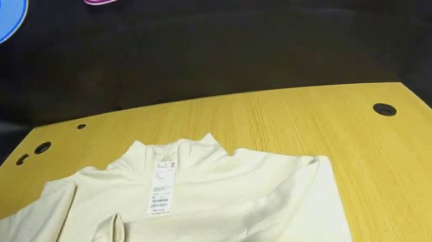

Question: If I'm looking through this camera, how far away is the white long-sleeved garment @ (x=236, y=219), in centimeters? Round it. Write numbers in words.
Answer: thirty-three centimetres

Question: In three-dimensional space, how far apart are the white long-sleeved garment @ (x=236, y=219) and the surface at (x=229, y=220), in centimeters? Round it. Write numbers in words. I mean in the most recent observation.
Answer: one centimetre

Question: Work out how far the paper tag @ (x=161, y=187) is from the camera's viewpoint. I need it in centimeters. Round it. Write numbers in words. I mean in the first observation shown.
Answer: forty centimetres

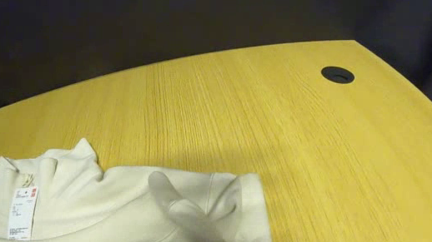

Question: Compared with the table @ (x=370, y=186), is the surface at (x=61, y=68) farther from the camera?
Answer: yes

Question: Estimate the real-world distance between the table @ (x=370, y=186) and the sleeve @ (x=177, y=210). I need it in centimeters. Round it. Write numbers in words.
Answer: twenty centimetres

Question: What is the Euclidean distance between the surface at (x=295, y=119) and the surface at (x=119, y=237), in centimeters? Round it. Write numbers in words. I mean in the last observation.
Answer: twenty-six centimetres

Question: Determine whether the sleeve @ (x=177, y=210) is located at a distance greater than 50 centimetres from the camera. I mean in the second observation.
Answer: no

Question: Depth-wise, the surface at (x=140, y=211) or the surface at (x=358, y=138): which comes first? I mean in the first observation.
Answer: the surface at (x=140, y=211)

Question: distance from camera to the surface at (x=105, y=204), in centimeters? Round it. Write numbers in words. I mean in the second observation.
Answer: twenty-four centimetres

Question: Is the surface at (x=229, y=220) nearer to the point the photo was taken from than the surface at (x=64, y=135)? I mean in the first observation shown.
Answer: yes

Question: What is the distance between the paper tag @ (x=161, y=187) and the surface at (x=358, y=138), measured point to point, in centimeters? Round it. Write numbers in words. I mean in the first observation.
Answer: thirty-seven centimetres

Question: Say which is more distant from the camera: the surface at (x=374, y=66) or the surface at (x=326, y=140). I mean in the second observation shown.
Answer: the surface at (x=374, y=66)

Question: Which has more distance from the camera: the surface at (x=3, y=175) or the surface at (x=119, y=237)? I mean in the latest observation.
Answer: the surface at (x=3, y=175)

